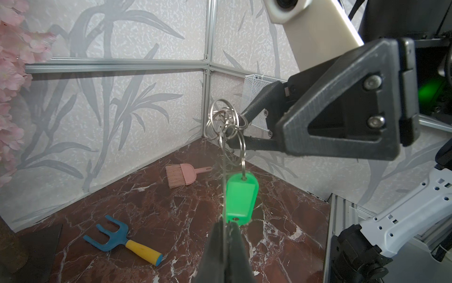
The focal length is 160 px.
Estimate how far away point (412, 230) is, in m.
0.321
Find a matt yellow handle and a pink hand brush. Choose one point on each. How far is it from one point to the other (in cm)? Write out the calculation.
Matt yellow handle: at (149, 255), depth ≈ 39.7 cm
Pink hand brush: at (181, 173), depth ≈ 67.0 cm
Gap across the image ≈ 13.9 cm
Depth gap = 67.0 - 39.7 = 27.3 cm
Straight-line distance = sqrt(gap across the image^2 + depth gap^2) = sqrt(13.9^2 + 27.3^2) = 30.6 cm
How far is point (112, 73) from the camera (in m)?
0.517
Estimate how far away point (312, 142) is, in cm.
8.2
